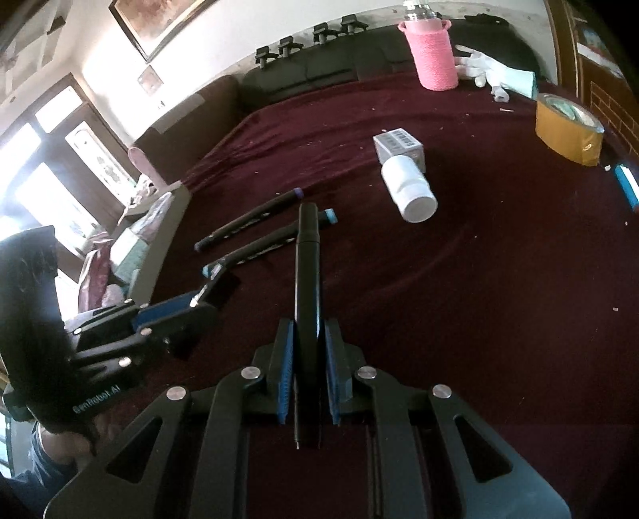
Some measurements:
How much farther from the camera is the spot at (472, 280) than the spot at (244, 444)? 8.4 centimeters.
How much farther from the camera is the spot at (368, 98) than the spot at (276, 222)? 12.4 centimeters.
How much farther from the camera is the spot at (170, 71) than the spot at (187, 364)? 123.1 centimeters.
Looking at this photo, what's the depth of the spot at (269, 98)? 129.7 centimeters.
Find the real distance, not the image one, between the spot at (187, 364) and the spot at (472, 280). 24.2 centimeters.
